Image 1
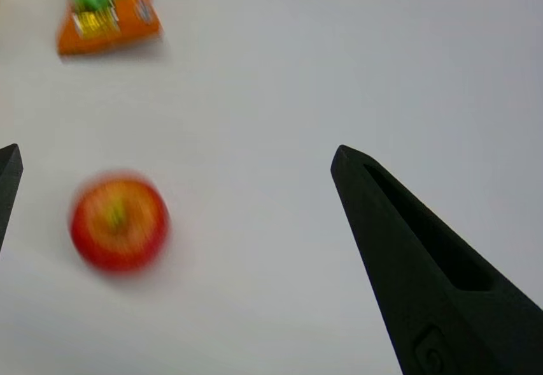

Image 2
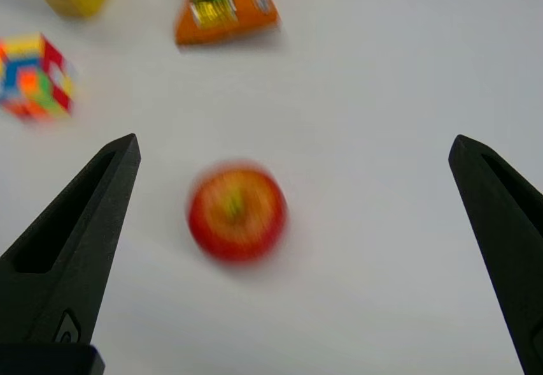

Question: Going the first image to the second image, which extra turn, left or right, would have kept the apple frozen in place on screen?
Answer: right

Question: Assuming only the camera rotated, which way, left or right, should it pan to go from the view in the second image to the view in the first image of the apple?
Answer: right

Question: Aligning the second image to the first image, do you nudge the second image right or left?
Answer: left

